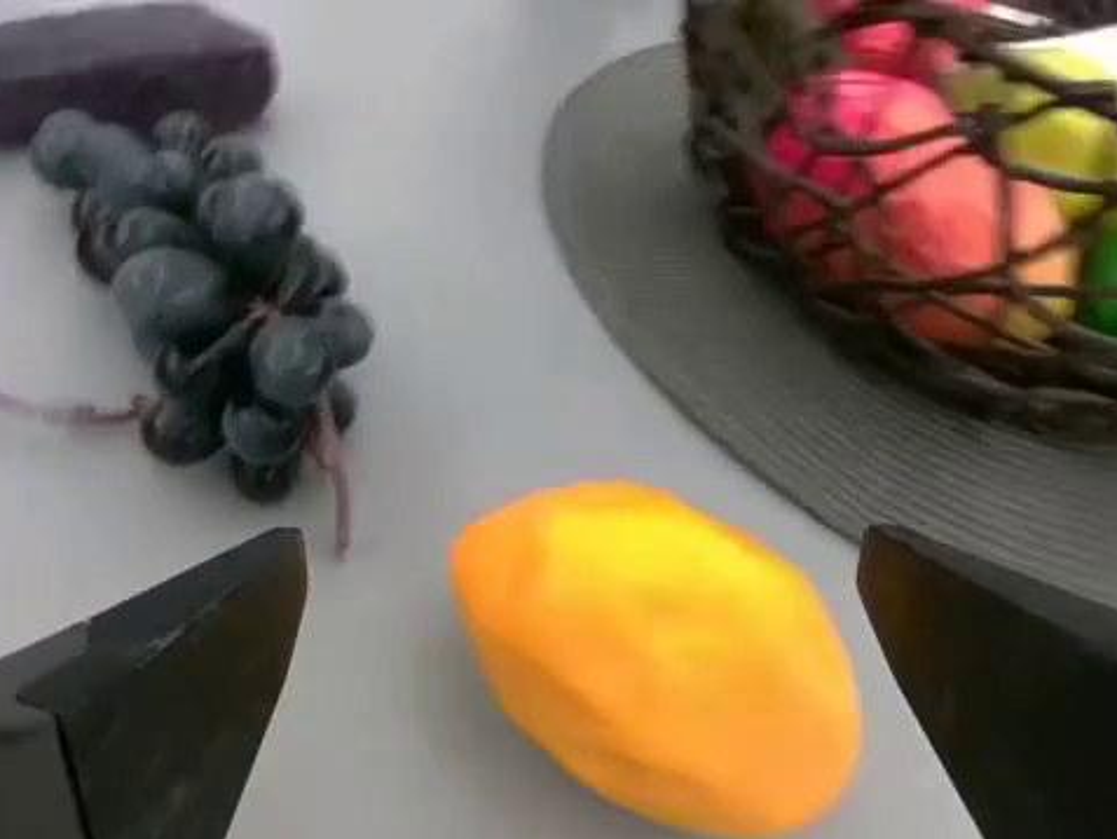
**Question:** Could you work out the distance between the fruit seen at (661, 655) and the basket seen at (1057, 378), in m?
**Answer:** Roughly 0.154 m.

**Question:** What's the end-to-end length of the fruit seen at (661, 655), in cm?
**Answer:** Best guess, 7.8 cm.

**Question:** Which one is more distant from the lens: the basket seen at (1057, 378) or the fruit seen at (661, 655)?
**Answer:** The basket is farther.

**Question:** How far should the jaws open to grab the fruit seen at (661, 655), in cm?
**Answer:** Something like 5.0 cm.

